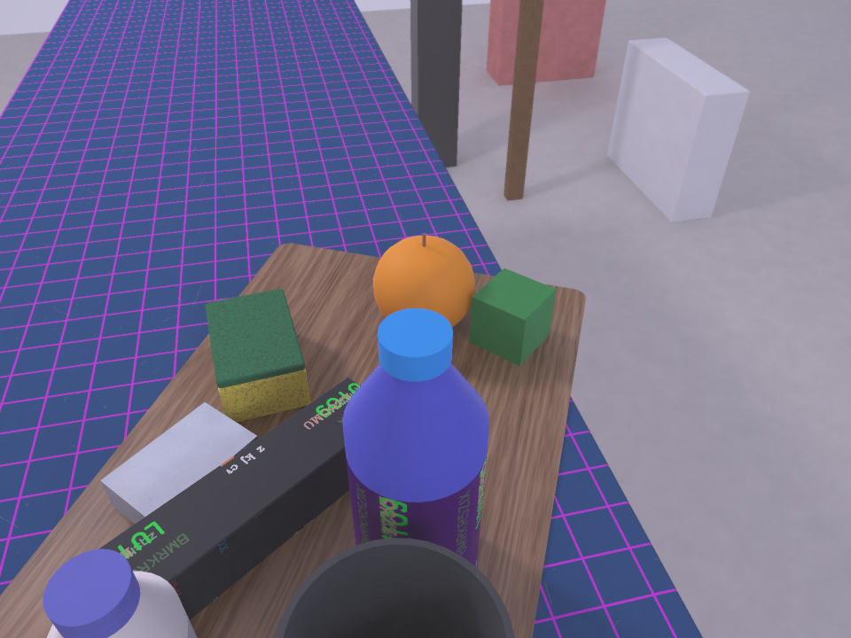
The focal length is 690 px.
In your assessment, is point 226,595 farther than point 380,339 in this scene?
Yes

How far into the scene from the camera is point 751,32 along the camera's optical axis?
4.096 metres

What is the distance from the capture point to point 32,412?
46.6 cm

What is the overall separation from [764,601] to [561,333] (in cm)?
114.0

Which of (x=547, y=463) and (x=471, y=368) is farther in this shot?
(x=471, y=368)

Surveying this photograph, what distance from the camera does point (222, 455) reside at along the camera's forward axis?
1.328ft

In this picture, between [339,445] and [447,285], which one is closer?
[339,445]

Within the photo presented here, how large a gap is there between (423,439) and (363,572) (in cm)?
6.0

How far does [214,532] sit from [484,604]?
153 mm

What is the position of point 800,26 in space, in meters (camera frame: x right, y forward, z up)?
(2.289, 4.190, 1.791)

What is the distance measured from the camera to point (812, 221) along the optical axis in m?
2.446

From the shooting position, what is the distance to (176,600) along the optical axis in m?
0.279

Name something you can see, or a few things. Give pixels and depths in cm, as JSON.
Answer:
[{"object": "sponge", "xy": [256, 355], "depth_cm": 44.8}, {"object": "block", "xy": [511, 315], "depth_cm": 47.7}]

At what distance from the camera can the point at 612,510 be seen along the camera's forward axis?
1.333ft

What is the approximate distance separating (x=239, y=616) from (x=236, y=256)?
1.107 feet

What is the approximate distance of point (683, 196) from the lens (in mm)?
2371

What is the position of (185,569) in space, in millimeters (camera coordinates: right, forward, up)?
(-116, 332, -121)

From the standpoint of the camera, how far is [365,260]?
60.2 centimetres
